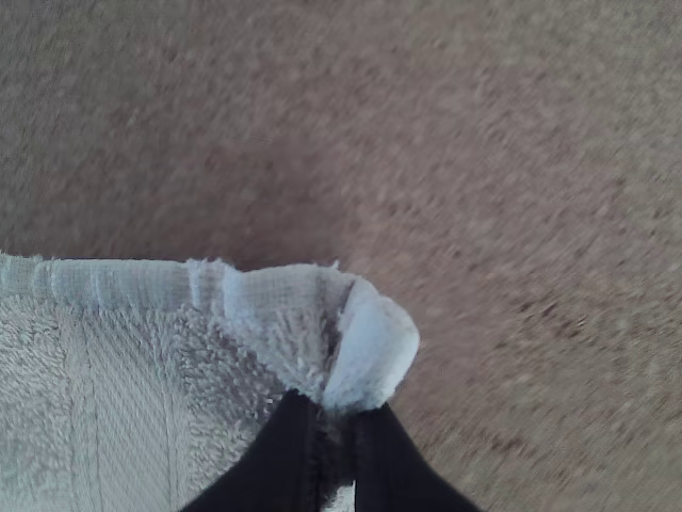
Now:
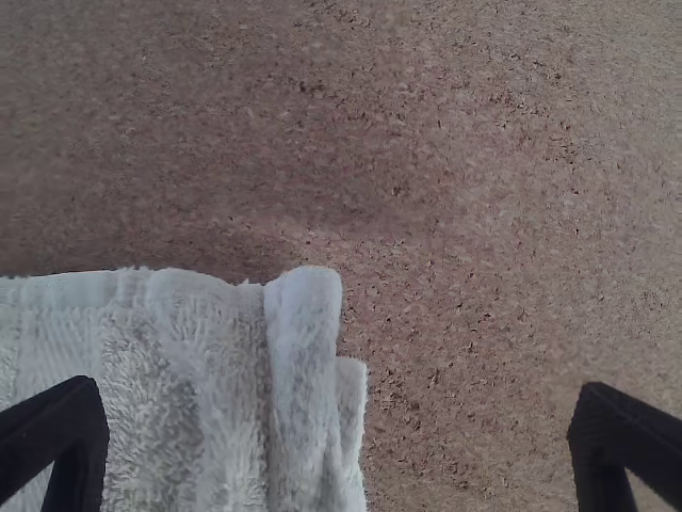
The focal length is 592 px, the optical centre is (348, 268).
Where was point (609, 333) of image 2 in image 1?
out of view
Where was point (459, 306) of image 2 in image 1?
out of view
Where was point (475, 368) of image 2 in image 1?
out of view
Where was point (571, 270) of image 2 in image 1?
out of view
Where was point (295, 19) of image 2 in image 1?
[502, 335]
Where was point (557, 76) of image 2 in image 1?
out of view
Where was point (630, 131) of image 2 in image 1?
out of view
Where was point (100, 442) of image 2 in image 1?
on the gripper
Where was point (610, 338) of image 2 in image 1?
out of view
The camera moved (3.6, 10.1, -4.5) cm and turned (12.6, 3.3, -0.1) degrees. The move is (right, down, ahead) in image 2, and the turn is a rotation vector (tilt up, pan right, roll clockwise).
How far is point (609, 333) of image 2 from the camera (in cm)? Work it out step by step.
In image 1: out of view, so can't triangulate
Depth ≈ 13.9 cm
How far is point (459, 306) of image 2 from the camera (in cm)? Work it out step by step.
In image 1: out of view, so can't triangulate
Depth ≈ 14.0 cm
